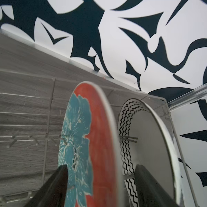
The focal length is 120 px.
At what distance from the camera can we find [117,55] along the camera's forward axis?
0.41m

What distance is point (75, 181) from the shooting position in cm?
13.3

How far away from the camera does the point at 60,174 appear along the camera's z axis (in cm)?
7.7

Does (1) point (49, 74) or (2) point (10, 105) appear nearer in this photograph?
(2) point (10, 105)

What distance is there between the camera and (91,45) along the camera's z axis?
1.265ft

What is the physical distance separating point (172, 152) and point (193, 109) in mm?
493

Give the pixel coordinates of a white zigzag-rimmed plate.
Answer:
(145, 134)

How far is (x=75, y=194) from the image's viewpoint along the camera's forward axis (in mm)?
131

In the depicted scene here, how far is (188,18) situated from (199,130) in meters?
0.39

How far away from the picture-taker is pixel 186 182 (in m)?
0.46

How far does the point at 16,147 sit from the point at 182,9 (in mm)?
497

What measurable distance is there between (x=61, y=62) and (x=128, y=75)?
25.6cm

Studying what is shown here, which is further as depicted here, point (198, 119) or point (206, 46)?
point (198, 119)

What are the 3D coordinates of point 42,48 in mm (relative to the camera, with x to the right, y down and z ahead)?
(-206, -172, 391)

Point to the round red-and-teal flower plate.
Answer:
(81, 134)

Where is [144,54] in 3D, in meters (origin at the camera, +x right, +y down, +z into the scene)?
(0.138, -0.154, 0.394)

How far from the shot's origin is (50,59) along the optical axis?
15.05 inches

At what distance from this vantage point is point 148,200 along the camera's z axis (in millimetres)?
74

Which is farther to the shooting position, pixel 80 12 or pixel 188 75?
pixel 188 75
